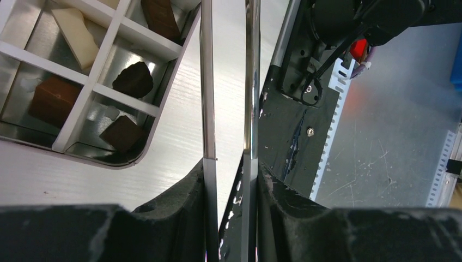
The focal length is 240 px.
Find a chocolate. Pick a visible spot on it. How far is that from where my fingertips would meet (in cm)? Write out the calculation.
Where the fingertips would meet: pixel (231, 161), depth ≈ 14.9 cm
Chocolate: pixel (132, 83), depth ≈ 16.6 cm
Ahead = object depth − fingertip depth = 16.6 − 14.9 = 1.7 cm
Right of the fingertips ≈ -7.1 cm
Down from the fingertips ≈ -5.3 cm
Straight-line distance = √(ahead² + right² + down²) = √(1.7² + (-7.1)² + (-5.3)²) = 9.0 cm
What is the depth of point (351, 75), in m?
0.322
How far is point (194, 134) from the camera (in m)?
0.229
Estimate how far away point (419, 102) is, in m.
0.416
